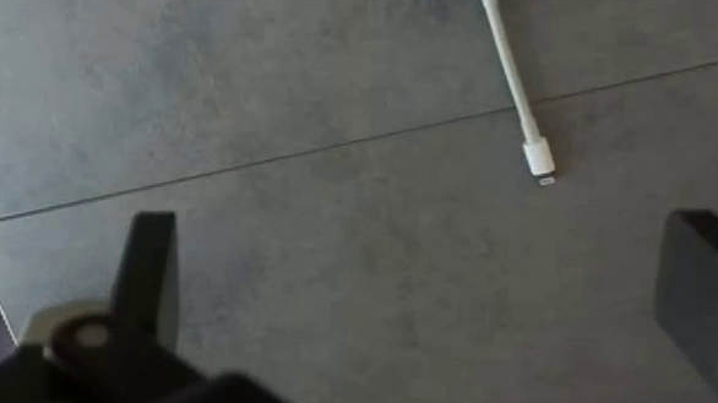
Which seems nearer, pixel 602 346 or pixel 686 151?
pixel 686 151

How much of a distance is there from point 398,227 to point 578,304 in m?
0.085

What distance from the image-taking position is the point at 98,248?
40.7 centimetres

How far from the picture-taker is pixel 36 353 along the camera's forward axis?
114 mm

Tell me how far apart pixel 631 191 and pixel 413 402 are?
0.142 meters

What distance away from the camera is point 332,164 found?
1.255 feet

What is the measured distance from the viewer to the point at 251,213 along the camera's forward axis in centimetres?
39.5

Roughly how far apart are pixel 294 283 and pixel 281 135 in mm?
73

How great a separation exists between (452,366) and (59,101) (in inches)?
8.45

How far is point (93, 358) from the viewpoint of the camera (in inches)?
4.30

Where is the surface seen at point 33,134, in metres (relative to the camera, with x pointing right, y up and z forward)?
(-0.144, 0.029, 0.382)

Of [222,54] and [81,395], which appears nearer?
[81,395]

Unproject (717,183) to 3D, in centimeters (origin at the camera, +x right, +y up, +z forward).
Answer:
(14.1, 0.8, 37.9)

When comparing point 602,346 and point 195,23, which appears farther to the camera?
point 602,346

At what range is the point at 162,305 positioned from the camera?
0.128 metres

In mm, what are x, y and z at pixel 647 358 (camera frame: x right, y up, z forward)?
(125, -68, 419)

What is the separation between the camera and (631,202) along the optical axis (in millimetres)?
385

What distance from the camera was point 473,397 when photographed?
434mm

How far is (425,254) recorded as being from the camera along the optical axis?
0.400 metres

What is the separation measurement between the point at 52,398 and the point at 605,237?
0.315 m

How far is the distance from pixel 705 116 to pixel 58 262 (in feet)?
0.935

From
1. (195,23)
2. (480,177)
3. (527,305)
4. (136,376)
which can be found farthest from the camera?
(527,305)

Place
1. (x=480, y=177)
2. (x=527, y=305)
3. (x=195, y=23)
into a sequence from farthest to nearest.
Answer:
(x=527, y=305)
(x=480, y=177)
(x=195, y=23)
